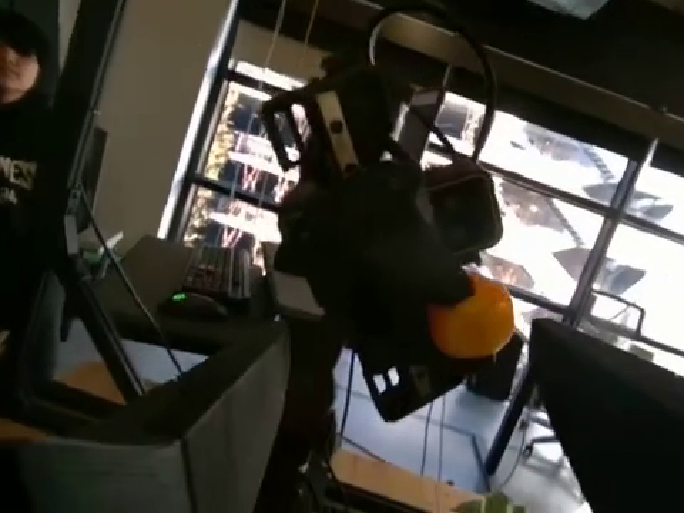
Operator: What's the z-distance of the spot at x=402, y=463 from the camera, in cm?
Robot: 230.7 cm
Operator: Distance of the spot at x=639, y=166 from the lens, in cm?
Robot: 317.0 cm
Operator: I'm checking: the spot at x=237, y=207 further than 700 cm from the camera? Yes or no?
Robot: no
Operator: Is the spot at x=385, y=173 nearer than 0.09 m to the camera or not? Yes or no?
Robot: no
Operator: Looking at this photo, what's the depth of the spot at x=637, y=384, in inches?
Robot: 2.7 in
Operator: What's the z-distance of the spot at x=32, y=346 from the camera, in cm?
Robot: 58.5 cm
